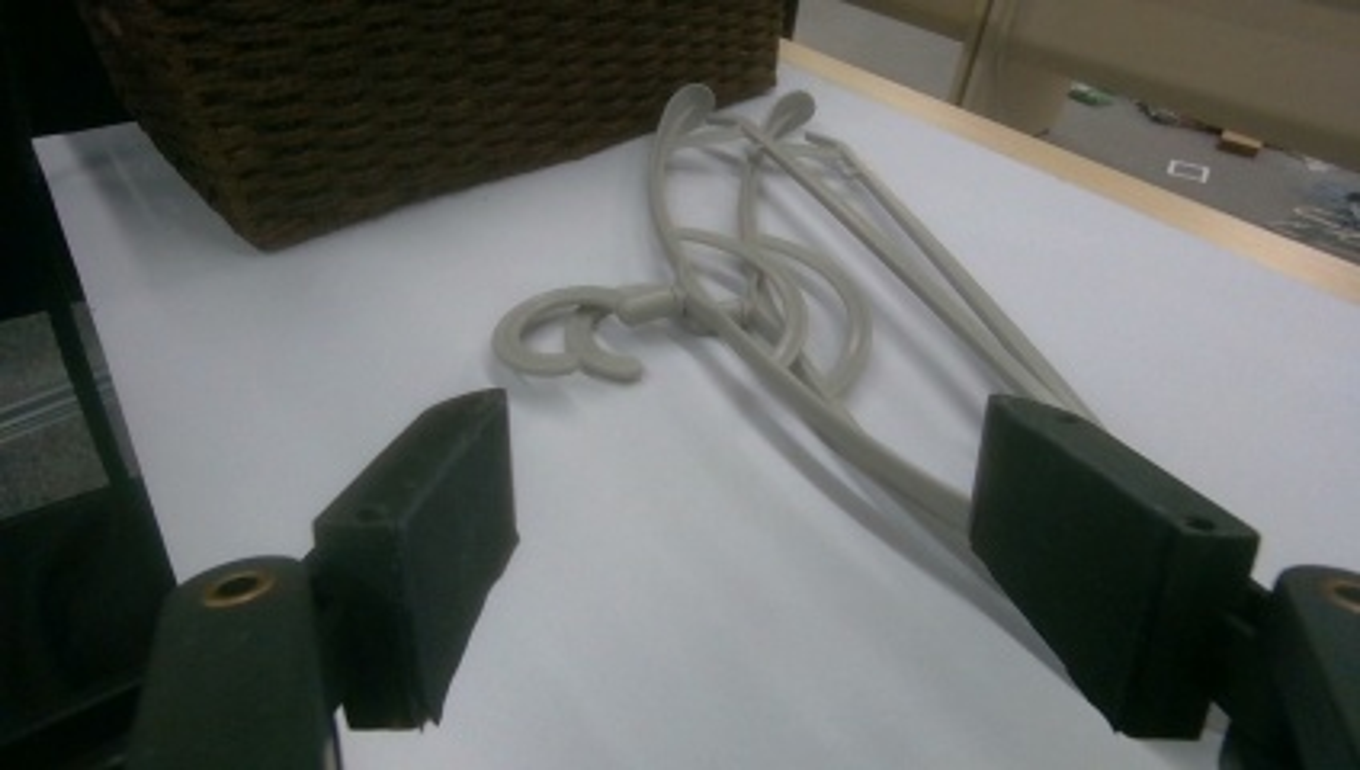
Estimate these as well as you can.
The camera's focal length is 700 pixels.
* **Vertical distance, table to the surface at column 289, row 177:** 3.5 cm
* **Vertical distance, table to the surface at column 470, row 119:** 3.9 cm
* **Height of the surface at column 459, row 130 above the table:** 3.6 cm
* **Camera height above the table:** 20.5 cm
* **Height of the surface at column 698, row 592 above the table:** 0.0 cm
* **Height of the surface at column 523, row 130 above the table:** 2.6 cm
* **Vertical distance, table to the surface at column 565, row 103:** 3.4 cm
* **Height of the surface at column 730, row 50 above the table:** 3.9 cm
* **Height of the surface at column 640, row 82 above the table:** 3.4 cm
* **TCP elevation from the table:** 12.2 cm
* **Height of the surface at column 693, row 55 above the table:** 4.2 cm
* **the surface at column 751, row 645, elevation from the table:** 0.0 cm
